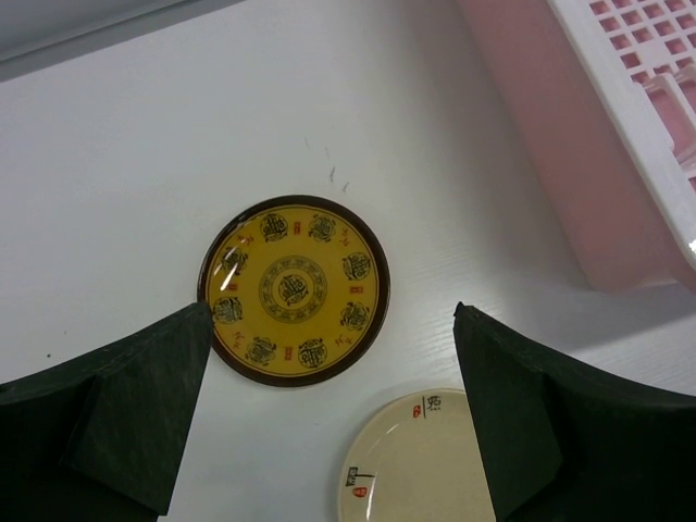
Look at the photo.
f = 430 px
Camera-wise, the spot at pixel x=169, y=389 or the yellow plate located at x=294, y=289, which is closer? Use a full sentence. In the depth comparison of the spot at pixel x=169, y=389 and the yellow plate located at x=294, y=289, the closer one is the spot at pixel x=169, y=389.
What is the depth value of the spot at pixel x=658, y=281 (cm)? Round it. Use a full sentence. From where the picture was taken, the spot at pixel x=658, y=281 is about 24 centimeters away.
What distance is the spot at pixel x=626, y=299 from the camera at (cm)? Round it. Use a full sentence. The spot at pixel x=626, y=299 appears at a camera distance of 32 centimeters.
In this picture, how far from the camera is the spot at pixel x=502, y=199 (cm)? Round it. Use a full sentence. The z-distance from the camera to the spot at pixel x=502, y=199 is 35 centimeters.
Which sits in front relative to the camera, the spot at pixel x=168, y=86 or the spot at pixel x=234, y=262? Use a full sentence. Out of the spot at pixel x=168, y=86 and the spot at pixel x=234, y=262, closest to the camera is the spot at pixel x=234, y=262.
Roughly how far is the yellow plate located at x=294, y=289 from the spot at pixel x=169, y=389 in the actual scene (cm)? Round it. Use a full sentence. The Euclidean distance from the yellow plate located at x=294, y=289 to the spot at pixel x=169, y=389 measures 23 centimeters.
How far back from the lens is the spot at pixel x=140, y=272 (cm)? Round it. Use a full sentence. Measured from the camera, the spot at pixel x=140, y=272 is 36 centimeters away.
